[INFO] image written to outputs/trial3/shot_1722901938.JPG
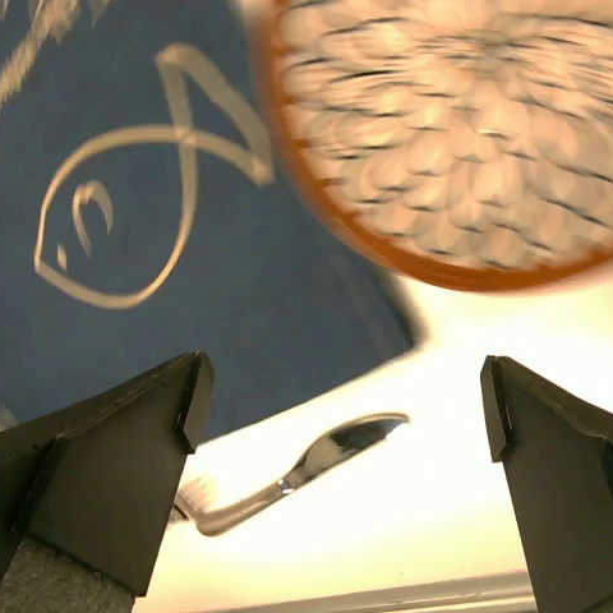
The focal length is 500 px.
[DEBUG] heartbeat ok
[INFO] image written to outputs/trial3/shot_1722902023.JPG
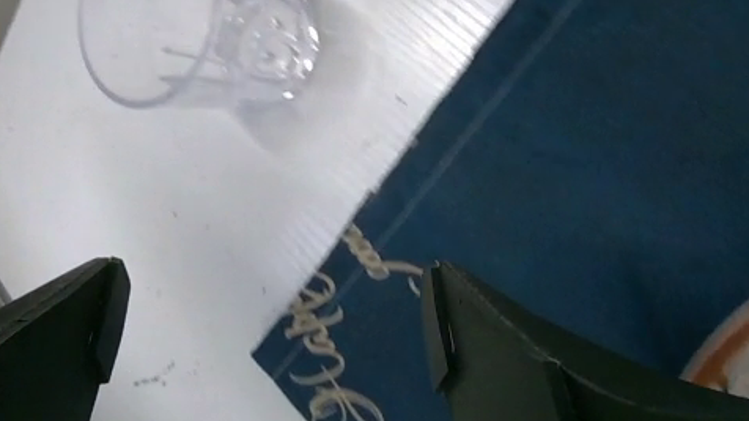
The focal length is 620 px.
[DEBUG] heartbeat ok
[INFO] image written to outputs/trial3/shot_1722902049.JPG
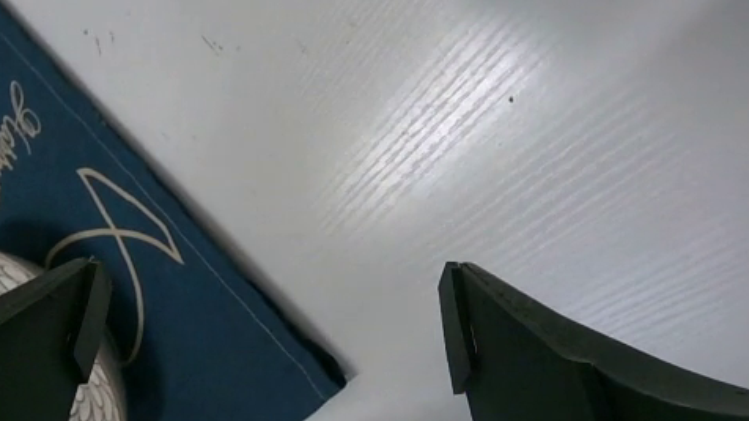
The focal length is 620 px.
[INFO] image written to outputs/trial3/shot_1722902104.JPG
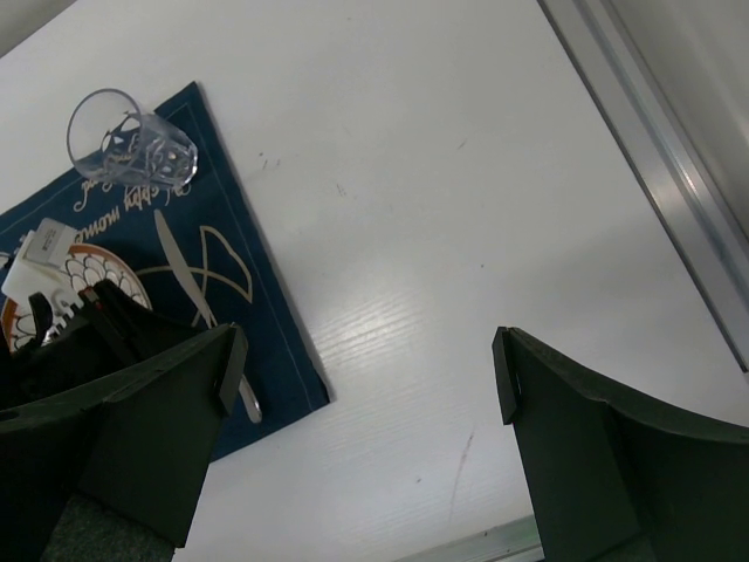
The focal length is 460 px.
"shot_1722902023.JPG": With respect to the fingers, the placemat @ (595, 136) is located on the right.
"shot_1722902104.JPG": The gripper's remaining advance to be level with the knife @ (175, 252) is 251 mm.
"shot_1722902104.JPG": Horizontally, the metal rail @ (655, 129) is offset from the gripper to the right.
